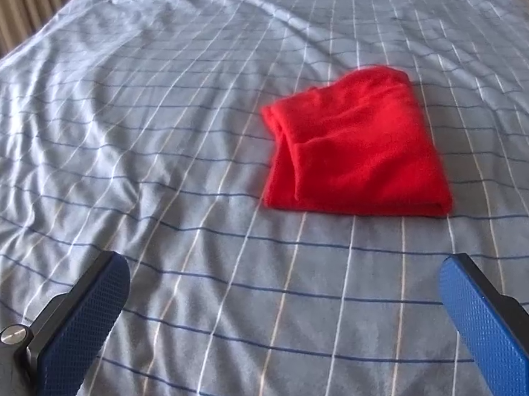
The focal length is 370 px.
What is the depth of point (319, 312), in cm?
27.3
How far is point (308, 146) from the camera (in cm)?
36.4
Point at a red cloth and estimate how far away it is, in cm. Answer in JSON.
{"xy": [357, 145], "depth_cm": 37.3}
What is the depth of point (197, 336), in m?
0.266
